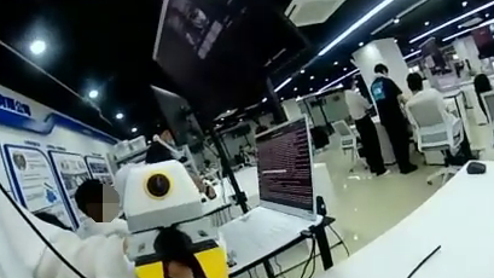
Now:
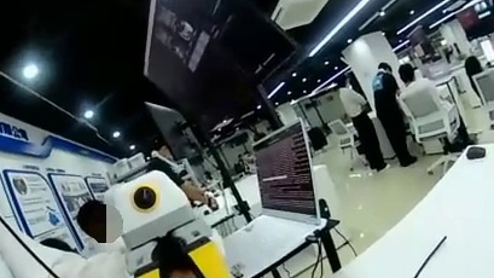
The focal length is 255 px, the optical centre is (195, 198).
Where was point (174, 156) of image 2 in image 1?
[176, 142]
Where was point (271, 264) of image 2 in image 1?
[263, 255]
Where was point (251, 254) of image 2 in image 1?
[245, 244]
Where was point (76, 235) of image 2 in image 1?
[72, 213]
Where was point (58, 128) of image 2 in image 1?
[61, 106]
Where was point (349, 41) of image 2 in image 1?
[360, 44]
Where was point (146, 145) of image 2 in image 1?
[148, 129]
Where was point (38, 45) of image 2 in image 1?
[47, 22]
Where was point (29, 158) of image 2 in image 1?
[31, 134]
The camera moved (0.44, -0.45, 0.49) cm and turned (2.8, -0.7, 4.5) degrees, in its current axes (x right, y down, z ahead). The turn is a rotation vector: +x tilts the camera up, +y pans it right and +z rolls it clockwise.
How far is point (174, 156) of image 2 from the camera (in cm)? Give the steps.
Same point in image 1: (176, 142)
Lens distortion: small
Without the rotation = (176, 142) rotated by (-2.8, 0.7, -4.5) degrees = (175, 156)
Parallax in x = 175 - 174 = 1 px, too small to triangulate
Depth by eye ~ 131.8 cm
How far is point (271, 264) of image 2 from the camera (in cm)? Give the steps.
Same point in image 1: (263, 255)
Lens distortion: small
Without the rotation = (263, 255) rotated by (-2.8, 0.7, -4.5) degrees = (272, 263)
Parallax in x = 272 - 271 = 1 px, too small to triangulate
Depth by eye ~ 51.5 cm
